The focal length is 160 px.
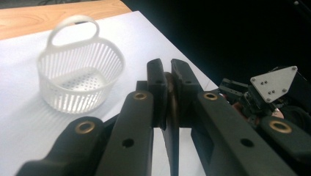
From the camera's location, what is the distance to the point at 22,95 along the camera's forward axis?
0.264 metres

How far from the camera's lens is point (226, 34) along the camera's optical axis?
1.020m

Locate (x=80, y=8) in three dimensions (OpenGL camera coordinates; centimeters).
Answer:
(-23.2, 24.6, -49.1)

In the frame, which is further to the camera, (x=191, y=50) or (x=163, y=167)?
(x=191, y=50)

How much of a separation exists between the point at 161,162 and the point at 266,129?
0.302 meters

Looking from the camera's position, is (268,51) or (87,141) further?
(268,51)

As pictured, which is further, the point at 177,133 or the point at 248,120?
the point at 248,120

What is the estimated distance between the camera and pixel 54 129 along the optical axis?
26.1 cm

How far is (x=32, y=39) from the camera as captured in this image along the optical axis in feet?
1.077

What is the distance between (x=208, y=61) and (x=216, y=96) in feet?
3.819

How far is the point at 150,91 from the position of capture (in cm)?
9.0

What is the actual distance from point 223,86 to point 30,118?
0.381 meters

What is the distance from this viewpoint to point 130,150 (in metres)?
0.052

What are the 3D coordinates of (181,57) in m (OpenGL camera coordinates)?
(0.098, 0.115, -0.601)

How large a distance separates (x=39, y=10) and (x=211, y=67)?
105.4 cm

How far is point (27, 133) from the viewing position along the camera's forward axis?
0.240 metres

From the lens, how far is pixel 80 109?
277 mm
